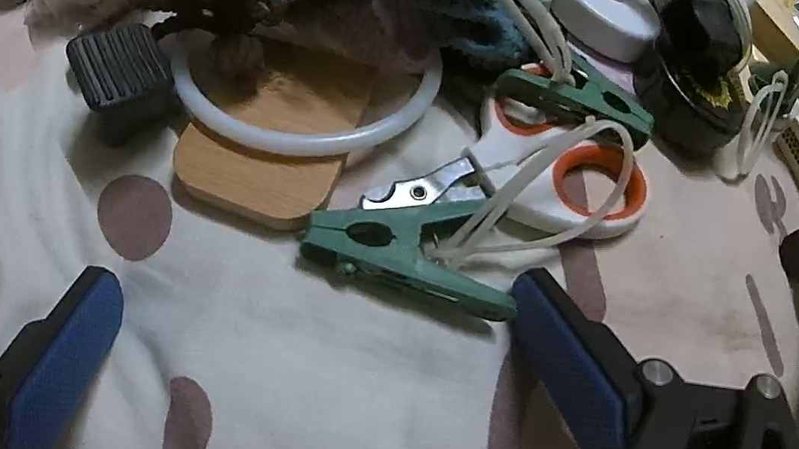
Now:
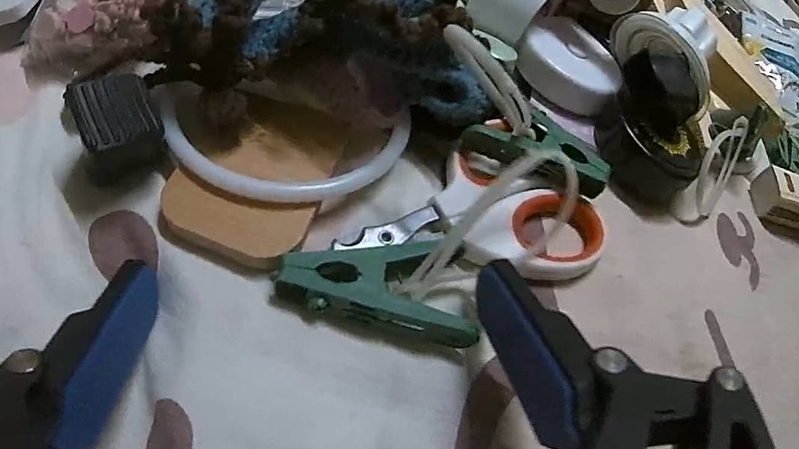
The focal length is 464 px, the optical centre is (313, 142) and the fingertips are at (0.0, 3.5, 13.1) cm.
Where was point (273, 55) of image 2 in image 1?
out of view
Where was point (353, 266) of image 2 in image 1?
[385, 228]
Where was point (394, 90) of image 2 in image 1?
[423, 32]
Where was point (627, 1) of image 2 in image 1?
out of view
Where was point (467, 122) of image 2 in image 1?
[503, 66]
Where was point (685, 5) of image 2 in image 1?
out of view
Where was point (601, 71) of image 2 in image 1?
[638, 16]
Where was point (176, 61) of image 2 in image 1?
[187, 8]
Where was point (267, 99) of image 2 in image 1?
[285, 45]
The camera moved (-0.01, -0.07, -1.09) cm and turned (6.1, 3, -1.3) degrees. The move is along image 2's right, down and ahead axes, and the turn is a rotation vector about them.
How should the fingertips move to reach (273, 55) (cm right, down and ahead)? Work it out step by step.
Match in image 1: out of view, so can't triangulate
Depth ≈ 13.6 cm
Right of the camera = (x - centre x) × depth / focal length = (273 - 313) × 13.6 / 464 = -1.2 cm
Down from the camera = (y - centre y) × depth / focal length = (55 - 142) × 13.6 / 464 = -2.6 cm
From the fingertips = (right, down, depth) - fingertips = (-1.2, -2.6, 13.6) - (0.0, 3.5, 13.1) = (-1.2, -6.1, 0.5) cm
Between the fingers? no
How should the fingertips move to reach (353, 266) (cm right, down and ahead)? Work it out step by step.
Match in image 1: (385, 228)
Lens distortion: too large to triangulate
Depth ≈ 11.3 cm
Right of the camera = (x - centre x) × depth / focal length = (353 - 313) × 11.3 / 464 = 1.0 cm
Down from the camera = (y - centre y) × depth / focal length = (266 - 142) × 11.3 / 464 = 3.0 cm
From the fingertips = (right, down, depth) - fingertips = (1.0, 3.0, 11.3) - (0.0, 3.5, 13.1) = (1.0, -0.5, -1.8) cm
Between the fingers? yes
